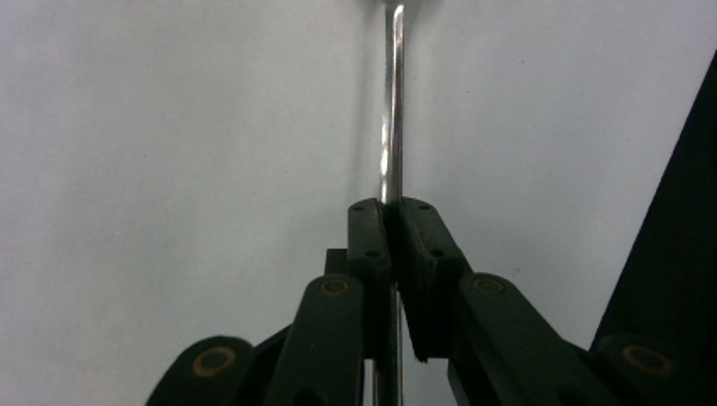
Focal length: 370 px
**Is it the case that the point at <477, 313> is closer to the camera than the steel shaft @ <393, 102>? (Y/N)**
Y

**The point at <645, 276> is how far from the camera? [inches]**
4.9 in

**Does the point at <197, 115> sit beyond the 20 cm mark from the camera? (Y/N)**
N

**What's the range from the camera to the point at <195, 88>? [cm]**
11.3 cm

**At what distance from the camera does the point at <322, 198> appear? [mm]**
117 mm

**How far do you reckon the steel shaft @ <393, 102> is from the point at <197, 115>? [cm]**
6.1 cm

